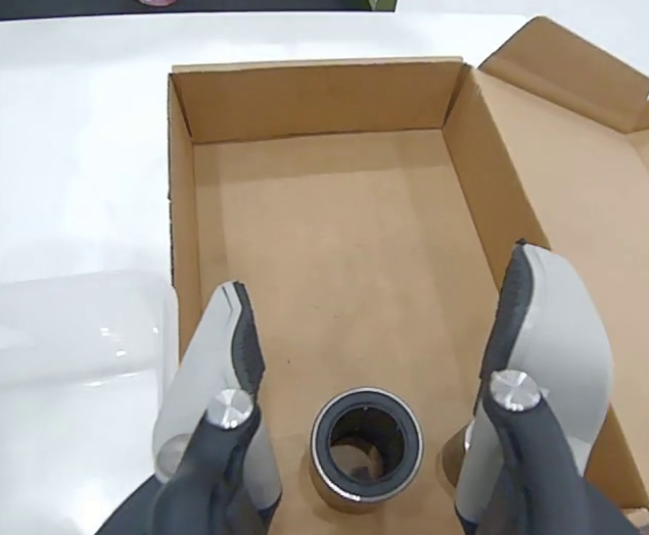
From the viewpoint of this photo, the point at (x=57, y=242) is 14.0 in away.
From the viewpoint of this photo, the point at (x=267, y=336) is 12.5 in away.
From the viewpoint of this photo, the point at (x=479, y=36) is 19.1 in away.
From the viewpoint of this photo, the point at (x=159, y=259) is 13.8 in away.
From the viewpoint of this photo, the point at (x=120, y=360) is 11.8 in away.
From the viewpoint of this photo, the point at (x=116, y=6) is 30.3 in away.
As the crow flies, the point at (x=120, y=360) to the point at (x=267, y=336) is 3.3 in.
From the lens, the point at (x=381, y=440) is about 9.9 in away.
